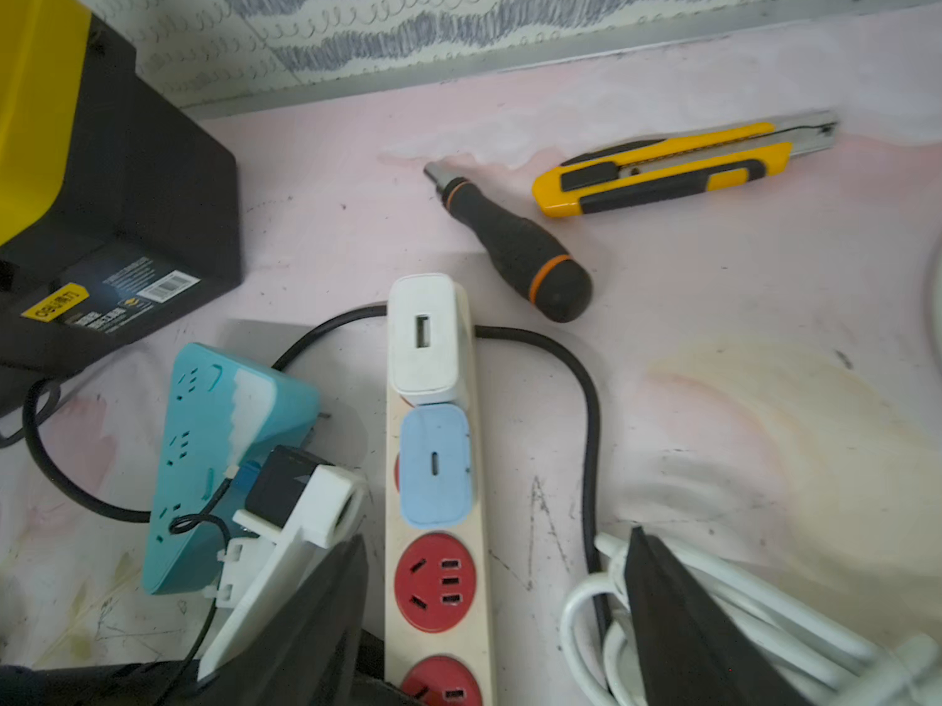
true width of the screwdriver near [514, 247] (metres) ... 0.029
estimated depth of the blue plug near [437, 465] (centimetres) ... 17.1
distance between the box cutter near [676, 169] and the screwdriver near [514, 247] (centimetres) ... 9.6
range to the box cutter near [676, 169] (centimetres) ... 23.1
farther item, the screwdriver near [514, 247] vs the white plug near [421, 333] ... screwdriver
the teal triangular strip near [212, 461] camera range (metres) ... 0.249
